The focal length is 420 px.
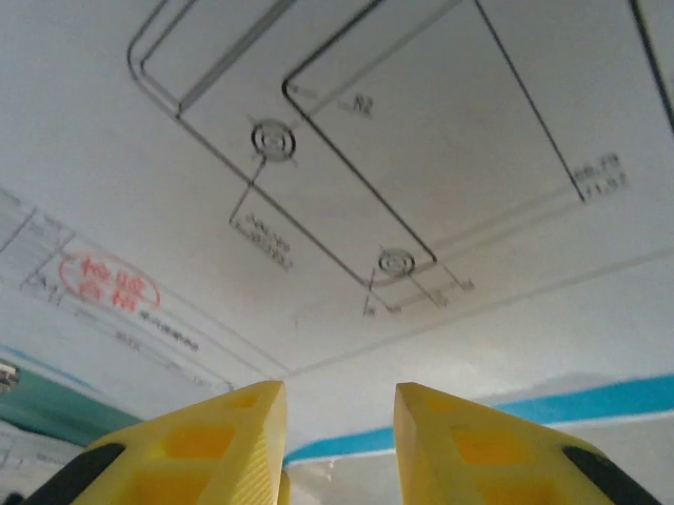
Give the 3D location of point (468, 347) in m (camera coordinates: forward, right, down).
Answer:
(0.109, 0.035, 0.025)

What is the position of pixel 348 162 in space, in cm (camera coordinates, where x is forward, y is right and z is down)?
(7.2, 0.2, -1.6)

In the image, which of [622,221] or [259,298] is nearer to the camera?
[622,221]

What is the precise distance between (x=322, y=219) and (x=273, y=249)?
0.015 meters

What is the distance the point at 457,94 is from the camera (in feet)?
0.209

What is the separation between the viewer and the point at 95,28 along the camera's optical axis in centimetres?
6.4

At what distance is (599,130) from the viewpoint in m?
0.063

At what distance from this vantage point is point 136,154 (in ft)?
0.263

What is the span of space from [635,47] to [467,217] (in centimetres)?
3.4

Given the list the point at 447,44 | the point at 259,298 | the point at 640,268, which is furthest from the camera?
the point at 259,298

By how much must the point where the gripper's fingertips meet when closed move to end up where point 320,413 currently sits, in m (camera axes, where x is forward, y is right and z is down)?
(0.057, -0.007, 0.025)

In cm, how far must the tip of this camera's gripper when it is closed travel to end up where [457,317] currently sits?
3.4

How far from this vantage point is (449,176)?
71 millimetres

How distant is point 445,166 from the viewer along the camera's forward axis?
70 mm

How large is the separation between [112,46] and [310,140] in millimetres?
35

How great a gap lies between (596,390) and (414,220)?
8.3 cm

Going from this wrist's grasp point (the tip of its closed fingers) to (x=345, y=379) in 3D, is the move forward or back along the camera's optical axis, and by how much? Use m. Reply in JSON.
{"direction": "forward", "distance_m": 0.036}

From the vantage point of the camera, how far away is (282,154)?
72 mm

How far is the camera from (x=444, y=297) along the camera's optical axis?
96mm

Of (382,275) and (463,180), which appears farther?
(382,275)

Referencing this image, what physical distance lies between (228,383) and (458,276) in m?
0.093

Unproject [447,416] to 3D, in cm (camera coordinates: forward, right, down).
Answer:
(7.3, 2.0, 2.9)

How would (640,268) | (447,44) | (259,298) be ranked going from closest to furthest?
(447,44)
(640,268)
(259,298)

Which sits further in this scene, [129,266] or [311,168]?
[129,266]

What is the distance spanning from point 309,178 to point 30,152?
58mm

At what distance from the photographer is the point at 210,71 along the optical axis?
67 millimetres

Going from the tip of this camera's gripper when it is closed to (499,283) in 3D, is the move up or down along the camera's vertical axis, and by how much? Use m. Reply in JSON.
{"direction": "up", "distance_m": 0.027}
